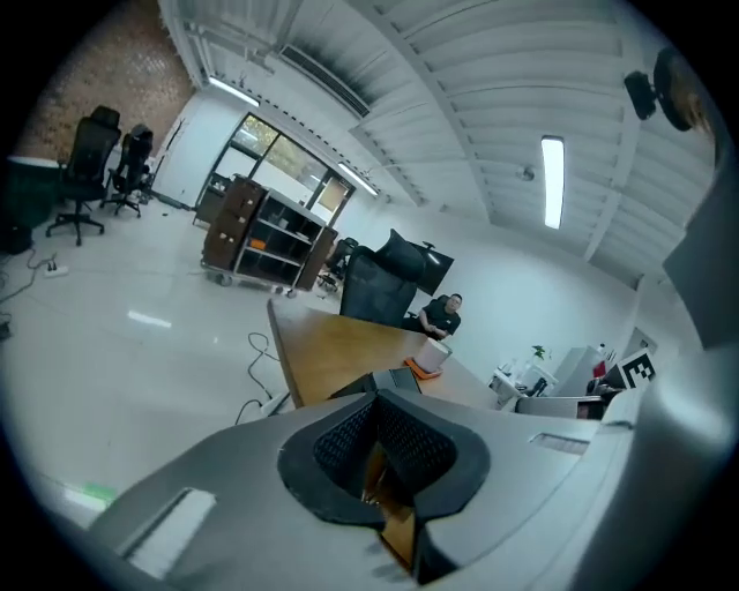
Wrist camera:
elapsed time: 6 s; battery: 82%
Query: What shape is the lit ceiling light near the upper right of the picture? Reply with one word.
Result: Rectangular
Query: Estimate the true distance between the spot at (388, 376) and the spot at pixel (385, 426). In m, please. Just the number.
Result: 0.16
Query: Tell which is farther away: the spot at pixel (455, 143) or the spot at (388, 376).
Result: spot at pixel (455, 143)
Query: From this vantage point, how far off is the spot at pixel (385, 426), in m? Just the number.
Result: 0.09
Query: How much distance separates the camera from the spot at pixel (441, 204), in m? Just the number.
Result: 3.12
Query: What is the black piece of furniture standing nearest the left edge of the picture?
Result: An office chair
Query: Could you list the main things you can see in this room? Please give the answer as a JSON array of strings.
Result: ["office chairs", "wooden table", "brown cart with shelves", "seated person", "wall-mounted screen", "windows", "ceiling lights", "cables", "gripper"]
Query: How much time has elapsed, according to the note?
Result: 6 s
